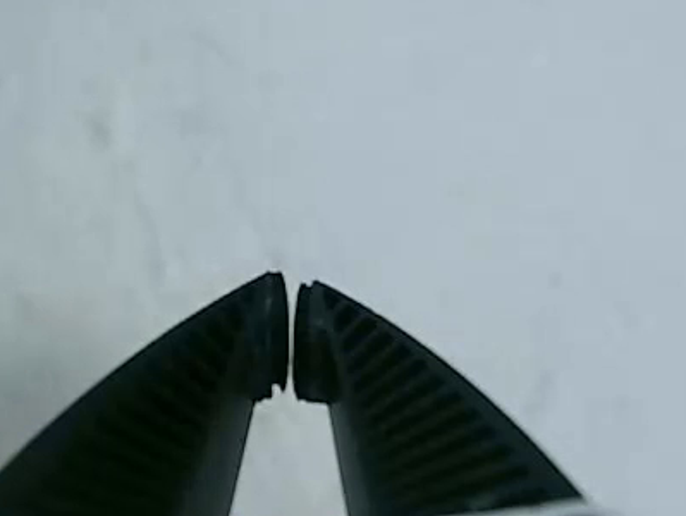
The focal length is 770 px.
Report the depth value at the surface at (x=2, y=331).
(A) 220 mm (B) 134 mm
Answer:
A
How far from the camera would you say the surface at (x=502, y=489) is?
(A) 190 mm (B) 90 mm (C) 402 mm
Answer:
B
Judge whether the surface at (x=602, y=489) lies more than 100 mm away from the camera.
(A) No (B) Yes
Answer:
B
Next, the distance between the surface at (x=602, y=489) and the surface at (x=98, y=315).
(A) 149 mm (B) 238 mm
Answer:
A
